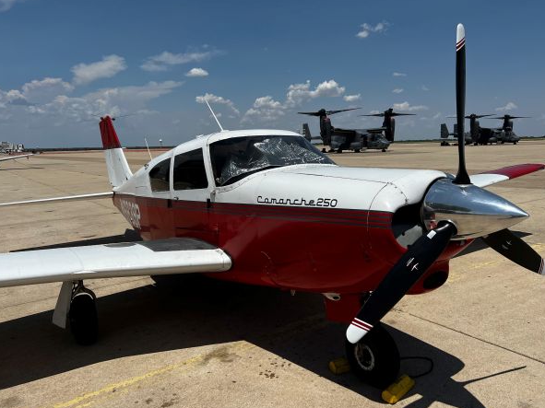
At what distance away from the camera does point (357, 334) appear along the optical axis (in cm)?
289

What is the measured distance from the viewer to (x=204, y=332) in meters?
4.76

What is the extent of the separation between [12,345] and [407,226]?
14.6ft

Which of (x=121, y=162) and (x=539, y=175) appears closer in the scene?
(x=121, y=162)

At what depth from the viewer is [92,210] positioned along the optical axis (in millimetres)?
14475

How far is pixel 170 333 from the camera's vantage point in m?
4.77

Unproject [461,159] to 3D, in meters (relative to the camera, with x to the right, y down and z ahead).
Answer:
(1.54, -0.36, 3.34)

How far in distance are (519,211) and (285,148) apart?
8.64ft

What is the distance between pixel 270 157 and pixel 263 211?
88 cm

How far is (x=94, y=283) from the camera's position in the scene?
6.76 meters

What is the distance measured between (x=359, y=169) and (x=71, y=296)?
3.41 meters

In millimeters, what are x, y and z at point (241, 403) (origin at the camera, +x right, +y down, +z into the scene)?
(-254, 1623, 3365)

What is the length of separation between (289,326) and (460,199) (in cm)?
253

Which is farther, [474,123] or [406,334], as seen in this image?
[474,123]

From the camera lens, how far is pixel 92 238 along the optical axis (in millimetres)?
10012

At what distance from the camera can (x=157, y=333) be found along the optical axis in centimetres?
478

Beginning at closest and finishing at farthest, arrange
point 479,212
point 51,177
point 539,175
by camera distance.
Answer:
point 479,212, point 539,175, point 51,177

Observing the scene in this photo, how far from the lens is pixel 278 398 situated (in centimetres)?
342

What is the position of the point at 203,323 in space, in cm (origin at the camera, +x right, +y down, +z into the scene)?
(-83, 144, 499)

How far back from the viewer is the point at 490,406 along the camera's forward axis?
3.18 meters

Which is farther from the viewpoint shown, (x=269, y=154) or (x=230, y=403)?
(x=269, y=154)

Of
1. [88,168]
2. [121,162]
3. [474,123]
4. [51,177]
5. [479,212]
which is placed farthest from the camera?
[474,123]

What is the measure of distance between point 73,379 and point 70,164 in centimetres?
6044
